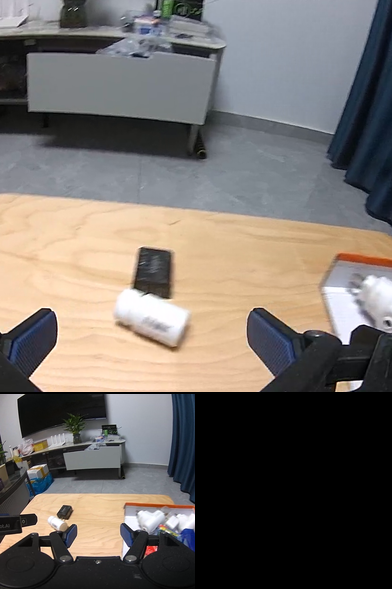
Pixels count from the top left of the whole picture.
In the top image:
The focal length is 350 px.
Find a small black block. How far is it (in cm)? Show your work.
Pixel: (153, 272)
Edges: (134, 269), (172, 275)
Span in the image = sqrt((172 - 134)^2 + (275 - 269)^2) = 38 px
True span ≈ 3.3 cm
Distance from the camera = focal length * true span / span in the image = 350 * 3.3 / 38 = 30.4 cm
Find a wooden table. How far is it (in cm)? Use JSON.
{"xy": [80, 242], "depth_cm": 35.9}
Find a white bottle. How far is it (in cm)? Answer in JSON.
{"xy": [153, 319], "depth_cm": 25.5}
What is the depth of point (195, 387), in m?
0.25
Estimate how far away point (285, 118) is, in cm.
166.6
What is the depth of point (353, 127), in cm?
134.0
